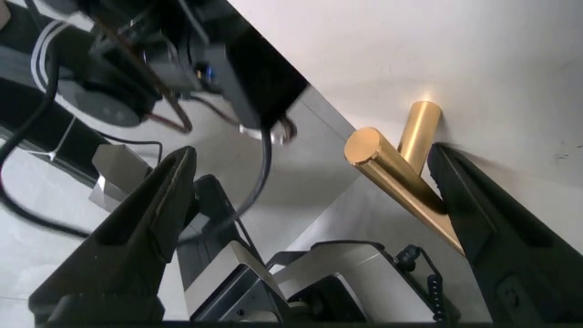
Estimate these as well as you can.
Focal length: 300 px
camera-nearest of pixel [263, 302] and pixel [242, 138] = Pixel [263, 302]
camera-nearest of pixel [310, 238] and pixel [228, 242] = Pixel [228, 242]
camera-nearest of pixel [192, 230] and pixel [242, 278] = Pixel [242, 278]
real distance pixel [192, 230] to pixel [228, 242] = 0.073 m
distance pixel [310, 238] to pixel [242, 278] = 0.646 m
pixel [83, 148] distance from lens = 0.328 m
